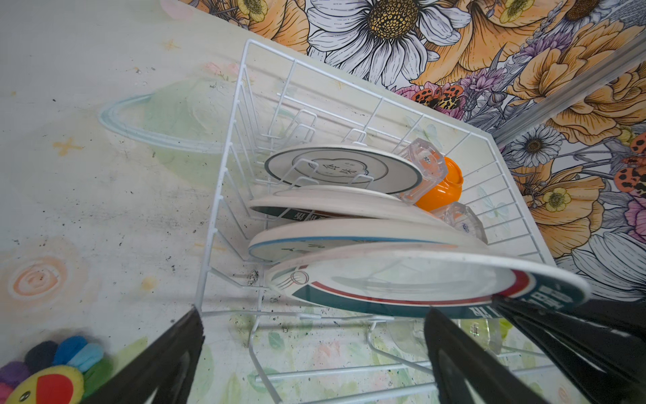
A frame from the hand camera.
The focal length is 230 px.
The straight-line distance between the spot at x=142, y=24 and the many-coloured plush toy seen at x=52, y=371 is 43.6cm.
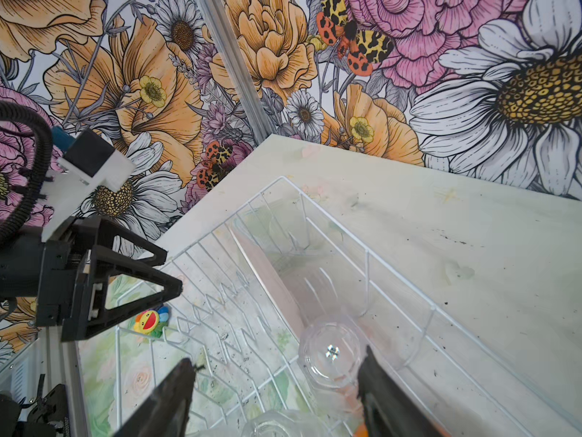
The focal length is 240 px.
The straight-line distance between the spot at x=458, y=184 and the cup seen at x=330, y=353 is 36.8cm.
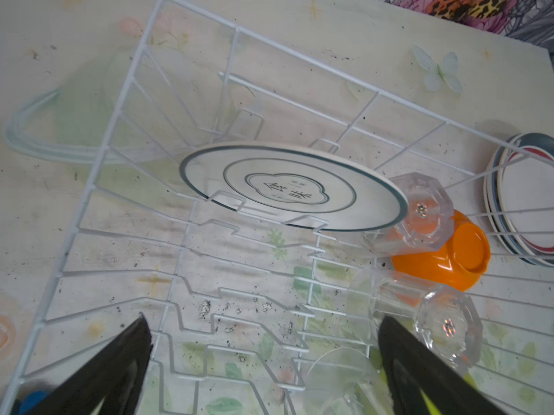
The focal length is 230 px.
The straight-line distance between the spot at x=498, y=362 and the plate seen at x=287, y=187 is 42.2cm.
